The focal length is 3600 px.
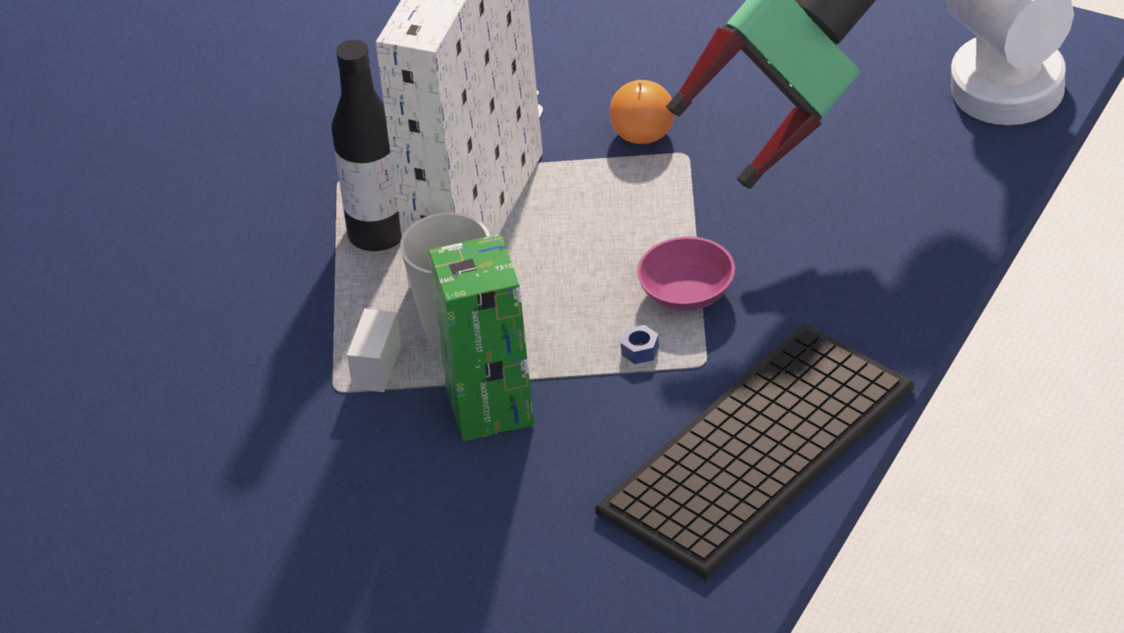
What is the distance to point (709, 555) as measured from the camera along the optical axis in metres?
3.193

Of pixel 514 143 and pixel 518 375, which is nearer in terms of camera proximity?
pixel 518 375

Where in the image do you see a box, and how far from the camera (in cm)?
(482, 336), 324.8 cm

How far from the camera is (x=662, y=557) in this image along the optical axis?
321.3cm

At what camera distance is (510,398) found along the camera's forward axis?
3310 mm

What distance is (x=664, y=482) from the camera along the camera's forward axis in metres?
3.257

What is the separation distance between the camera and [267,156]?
3646mm

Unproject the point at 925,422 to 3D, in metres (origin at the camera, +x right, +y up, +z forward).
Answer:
(0.455, -0.133, 4.509)

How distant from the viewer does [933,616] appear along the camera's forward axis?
168.39 inches

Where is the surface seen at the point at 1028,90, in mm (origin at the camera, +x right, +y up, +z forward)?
(465, 225, 3586)

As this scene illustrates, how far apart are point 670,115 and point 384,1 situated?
0.393m

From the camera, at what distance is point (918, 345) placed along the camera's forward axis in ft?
11.110

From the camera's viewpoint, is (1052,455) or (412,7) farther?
(1052,455)

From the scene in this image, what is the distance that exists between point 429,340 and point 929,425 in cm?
123.1

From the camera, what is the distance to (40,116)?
3.716m

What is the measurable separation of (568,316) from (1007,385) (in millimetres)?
1237

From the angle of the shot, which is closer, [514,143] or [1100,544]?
[514,143]

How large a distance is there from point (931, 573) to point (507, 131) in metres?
1.083
